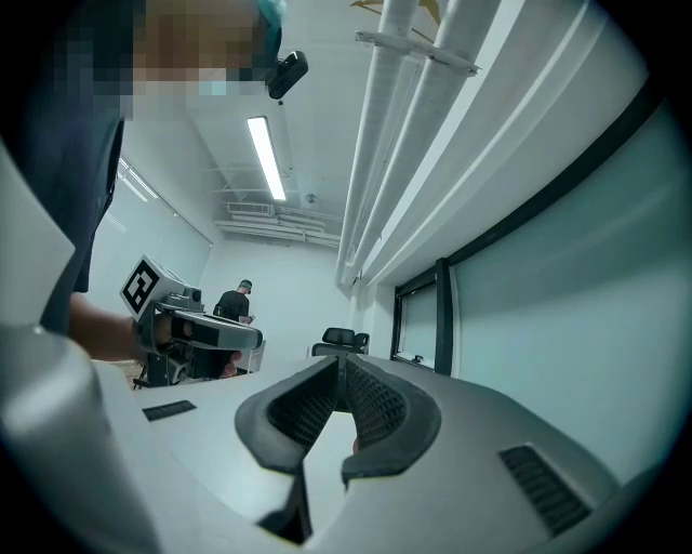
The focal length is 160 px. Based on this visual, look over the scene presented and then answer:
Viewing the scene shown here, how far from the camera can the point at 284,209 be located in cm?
299.8

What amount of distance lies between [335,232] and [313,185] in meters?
1.049

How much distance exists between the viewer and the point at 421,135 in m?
0.565

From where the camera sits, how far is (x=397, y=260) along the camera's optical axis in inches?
61.16

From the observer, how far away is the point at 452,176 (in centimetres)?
72.5

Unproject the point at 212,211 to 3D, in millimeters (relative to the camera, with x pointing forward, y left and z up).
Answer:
(2738, 2764, 1317)

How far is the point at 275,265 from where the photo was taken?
3252 millimetres

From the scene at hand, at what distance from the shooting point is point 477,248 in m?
0.888

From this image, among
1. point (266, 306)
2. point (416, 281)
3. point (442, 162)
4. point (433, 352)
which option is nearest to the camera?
point (442, 162)

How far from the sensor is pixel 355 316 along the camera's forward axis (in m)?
2.658

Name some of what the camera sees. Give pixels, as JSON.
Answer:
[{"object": "person", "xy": [234, 303]}]

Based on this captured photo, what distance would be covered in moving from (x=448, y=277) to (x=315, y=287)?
250.2 cm

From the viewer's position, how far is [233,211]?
267.5cm

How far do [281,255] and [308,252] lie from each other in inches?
22.94

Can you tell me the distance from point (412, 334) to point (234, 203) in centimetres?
359.2

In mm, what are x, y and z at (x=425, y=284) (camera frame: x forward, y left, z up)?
(1425, -750, -88)

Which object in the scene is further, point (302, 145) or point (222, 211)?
point (222, 211)

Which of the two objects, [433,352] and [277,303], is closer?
[433,352]
